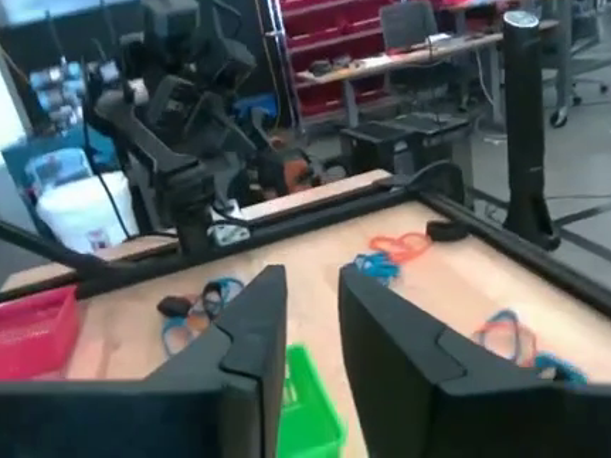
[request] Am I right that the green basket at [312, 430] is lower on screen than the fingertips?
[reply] Yes.
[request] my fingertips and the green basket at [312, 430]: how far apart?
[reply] About 0.302 metres.
